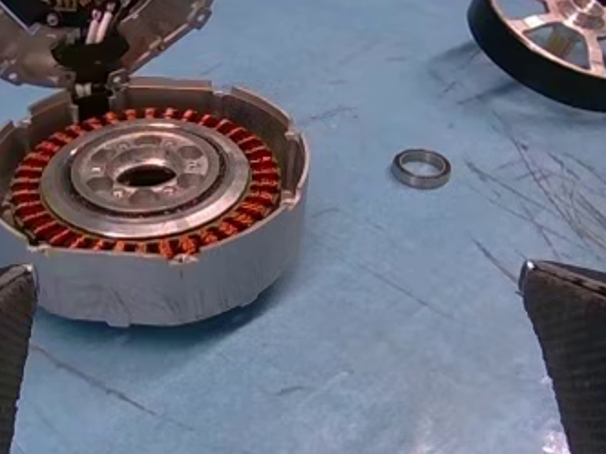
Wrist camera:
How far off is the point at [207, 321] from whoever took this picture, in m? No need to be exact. approx. 0.19 m
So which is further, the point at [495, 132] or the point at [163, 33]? the point at [495, 132]
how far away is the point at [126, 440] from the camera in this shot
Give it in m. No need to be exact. approx. 0.16 m
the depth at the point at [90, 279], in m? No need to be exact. approx. 0.18 m
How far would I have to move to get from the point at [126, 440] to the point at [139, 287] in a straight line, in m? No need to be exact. approx. 0.04 m
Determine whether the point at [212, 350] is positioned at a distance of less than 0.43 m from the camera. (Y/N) Y
